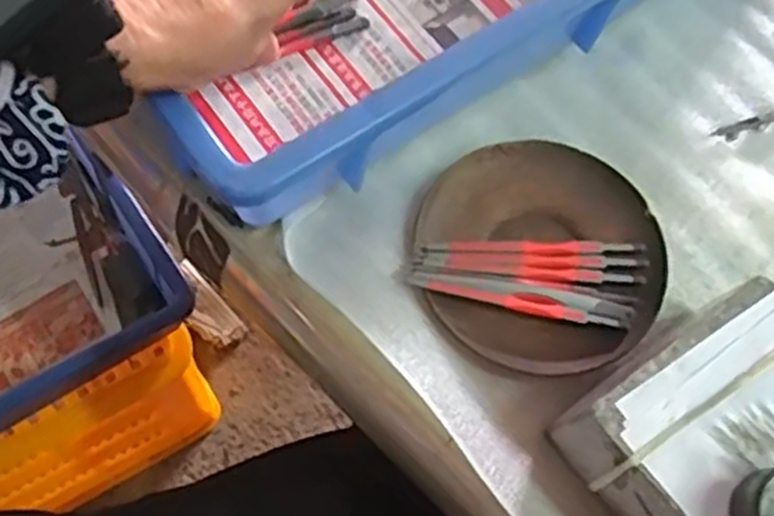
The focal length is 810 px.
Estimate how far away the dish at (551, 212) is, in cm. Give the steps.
Endpoints: (405, 248), (666, 248)
Actual size ≈ 12.3 cm
Size in pixels = 666 − 405 = 261 px
Depth = focal length × actual size / size in pixels = 810 × 12.3 / 261 = 38.2 cm
